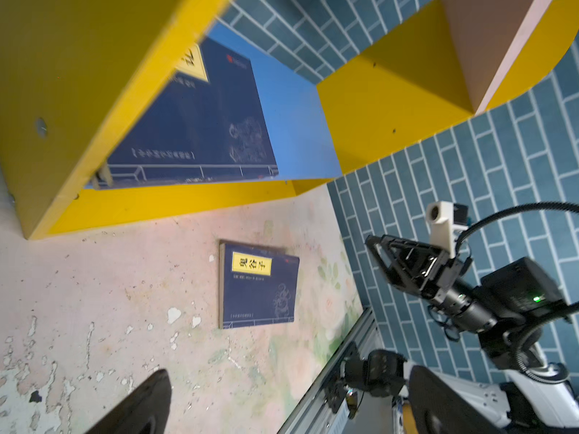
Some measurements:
In this image, the depth of the surface at column 222, row 349 is roughly 36.1 centimeters.
The depth of the surface at column 452, row 237 is 34.1 centimeters.
The surface at column 57, row 285 lies at roughly 24.1 centimeters from the camera.
From the viewpoint of this photo, the surface at column 242, row 413 is 35.6 centimeters away.
